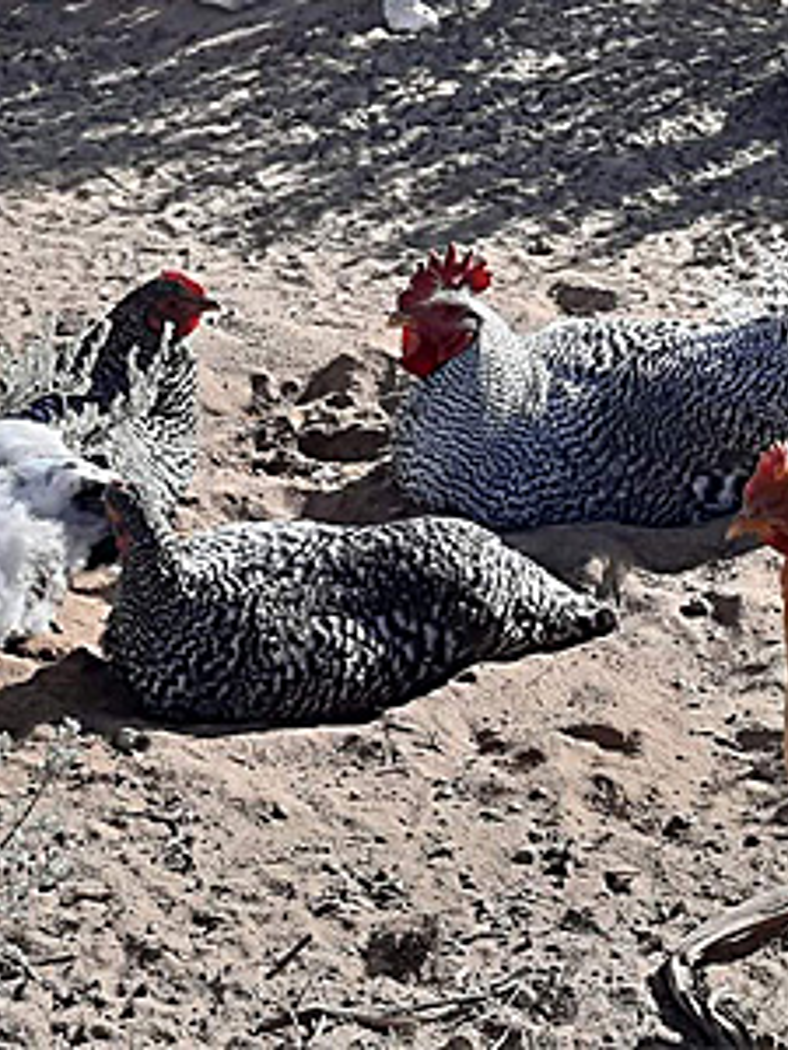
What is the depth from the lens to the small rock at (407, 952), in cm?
479.1
